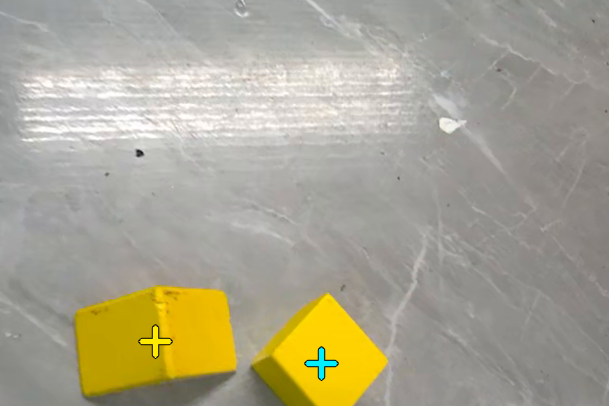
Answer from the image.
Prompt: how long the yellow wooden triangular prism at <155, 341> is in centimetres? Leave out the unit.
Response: 5.4

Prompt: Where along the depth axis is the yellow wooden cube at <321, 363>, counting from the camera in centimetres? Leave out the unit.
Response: 19.8

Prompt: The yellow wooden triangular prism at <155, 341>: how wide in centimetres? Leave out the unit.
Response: 2.8

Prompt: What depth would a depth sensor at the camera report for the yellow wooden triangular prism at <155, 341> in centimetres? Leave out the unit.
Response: 19.2

